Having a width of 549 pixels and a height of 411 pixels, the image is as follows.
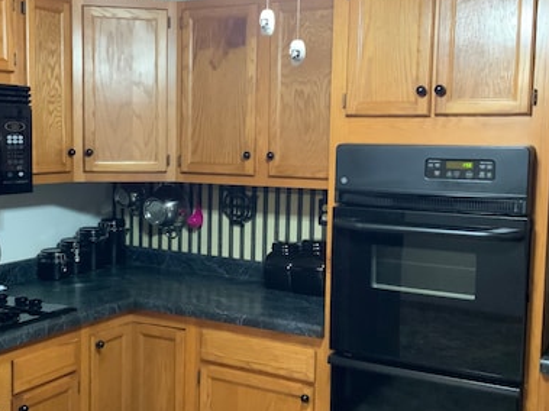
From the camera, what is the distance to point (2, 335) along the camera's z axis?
2.40 meters

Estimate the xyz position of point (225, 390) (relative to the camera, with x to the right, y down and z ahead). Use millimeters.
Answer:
(-188, 702, 2818)

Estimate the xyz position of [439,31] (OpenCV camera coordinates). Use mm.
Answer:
(514, -547, 2387)

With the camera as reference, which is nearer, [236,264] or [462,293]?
[462,293]

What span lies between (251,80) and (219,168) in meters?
0.39

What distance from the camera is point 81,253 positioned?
3406 mm

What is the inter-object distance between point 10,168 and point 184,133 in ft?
2.59

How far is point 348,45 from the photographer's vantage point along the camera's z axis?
2.53 m

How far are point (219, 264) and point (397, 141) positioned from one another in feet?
4.18

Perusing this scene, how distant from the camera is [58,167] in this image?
9.81 feet

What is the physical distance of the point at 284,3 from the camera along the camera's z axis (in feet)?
9.65

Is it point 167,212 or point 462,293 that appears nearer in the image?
point 462,293

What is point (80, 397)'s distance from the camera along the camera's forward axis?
2750 millimetres

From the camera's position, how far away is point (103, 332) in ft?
9.27

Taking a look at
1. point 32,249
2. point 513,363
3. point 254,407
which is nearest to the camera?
point 513,363

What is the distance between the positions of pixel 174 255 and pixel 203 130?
729mm

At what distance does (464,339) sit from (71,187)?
6.55 ft

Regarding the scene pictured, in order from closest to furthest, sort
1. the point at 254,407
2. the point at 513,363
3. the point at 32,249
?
the point at 513,363, the point at 254,407, the point at 32,249

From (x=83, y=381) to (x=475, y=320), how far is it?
1.43 metres

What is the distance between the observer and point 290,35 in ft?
9.67

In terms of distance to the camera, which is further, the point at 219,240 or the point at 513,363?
the point at 219,240

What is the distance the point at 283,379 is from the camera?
2.71 m

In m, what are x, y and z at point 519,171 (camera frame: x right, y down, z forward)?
(0.71, -0.10, 2.25)
